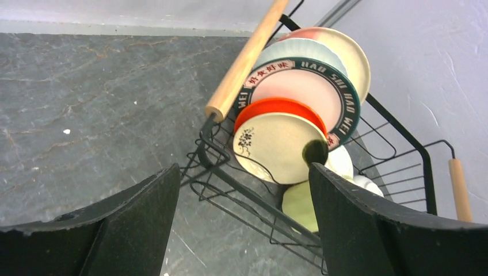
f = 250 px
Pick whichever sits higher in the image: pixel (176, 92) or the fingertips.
In the image, pixel (176, 92) appears higher than the fingertips.

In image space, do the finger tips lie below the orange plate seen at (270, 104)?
Yep.

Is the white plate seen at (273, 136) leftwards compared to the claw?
Nope.

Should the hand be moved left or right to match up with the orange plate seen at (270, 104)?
Right for the orange plate seen at (270, 104).

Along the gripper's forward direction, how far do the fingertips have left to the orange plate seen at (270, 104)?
19.6 centimeters in the pointing direction.

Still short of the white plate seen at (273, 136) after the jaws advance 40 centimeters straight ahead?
Nope.

